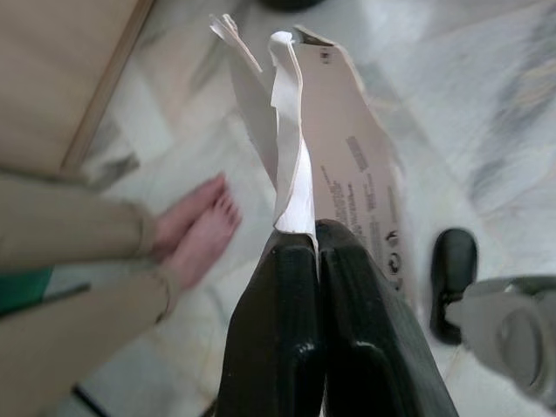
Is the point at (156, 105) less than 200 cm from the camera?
Yes.

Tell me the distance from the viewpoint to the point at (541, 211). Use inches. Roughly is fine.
22 in.

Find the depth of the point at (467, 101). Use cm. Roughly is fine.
61 cm.

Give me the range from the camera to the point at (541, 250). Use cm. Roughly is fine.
55 cm.

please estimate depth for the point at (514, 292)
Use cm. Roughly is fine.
31 cm.

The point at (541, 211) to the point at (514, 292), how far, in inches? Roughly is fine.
13 in.

